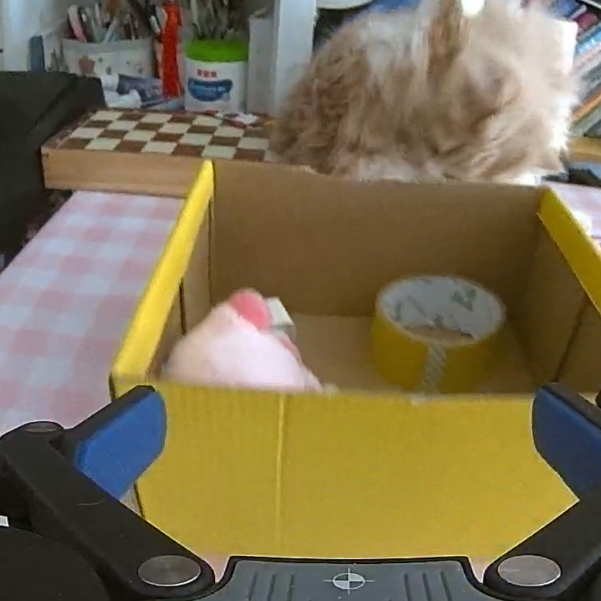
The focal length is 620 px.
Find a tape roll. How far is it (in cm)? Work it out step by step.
Pixel: (415, 356)
Edges: (372, 334), (497, 334)
Apparent size = 497 − 372 = 125 px
Real size ≈ 7.9 cm
Depth = focal length × real size / apparent size = 620 × 7.9 / 125 = 39.2 cm
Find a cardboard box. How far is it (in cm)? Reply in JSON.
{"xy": [364, 467], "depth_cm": 22.9}
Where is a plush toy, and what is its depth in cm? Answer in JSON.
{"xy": [232, 349], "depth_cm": 26.1}
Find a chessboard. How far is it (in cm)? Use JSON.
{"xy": [145, 153], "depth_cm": 57.3}
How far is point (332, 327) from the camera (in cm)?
43.1
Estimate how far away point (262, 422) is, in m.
0.215
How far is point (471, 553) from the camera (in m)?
0.269
